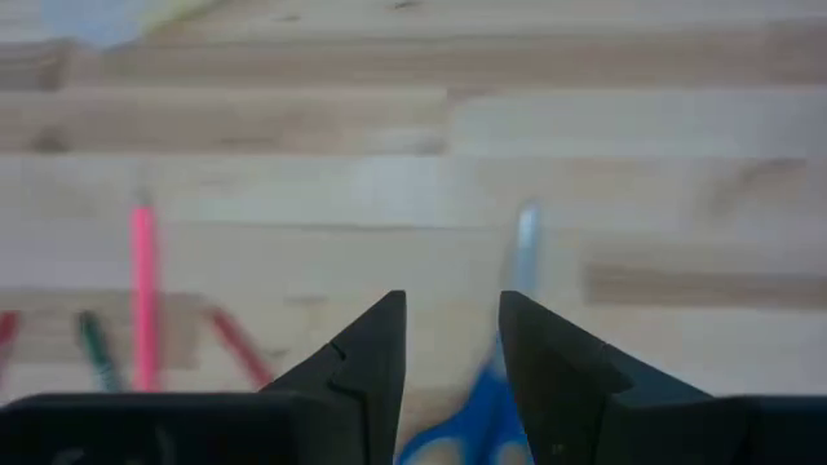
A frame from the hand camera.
If a sideways scanning beam hits the scissors seen at [483, 428] after the pink pen seen at [145, 310], is it travelling toward the right or left?
A) left
B) right
B
An arrow drawn on the photo from the scissors seen at [483, 428] to the pink pen seen at [145, 310] points which way horizontally, left or right?
A) left
B) right
A
